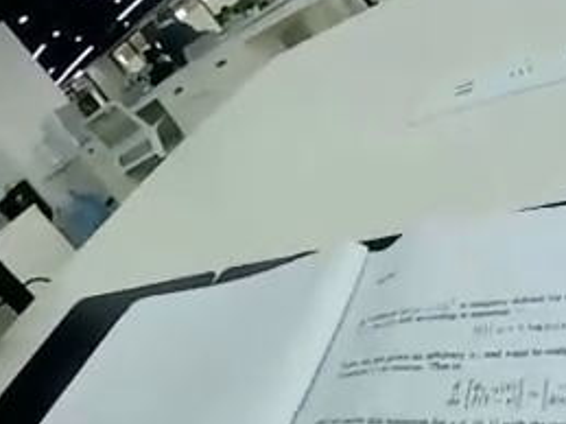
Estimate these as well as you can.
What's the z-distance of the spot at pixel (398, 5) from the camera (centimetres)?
around 69.4cm
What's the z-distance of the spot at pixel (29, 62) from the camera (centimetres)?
around 416.4cm
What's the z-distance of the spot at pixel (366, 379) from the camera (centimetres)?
around 13.0cm
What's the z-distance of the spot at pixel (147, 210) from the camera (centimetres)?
around 50.2cm
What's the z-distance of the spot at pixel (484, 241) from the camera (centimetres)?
around 15.0cm
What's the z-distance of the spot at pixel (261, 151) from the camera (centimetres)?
around 42.5cm
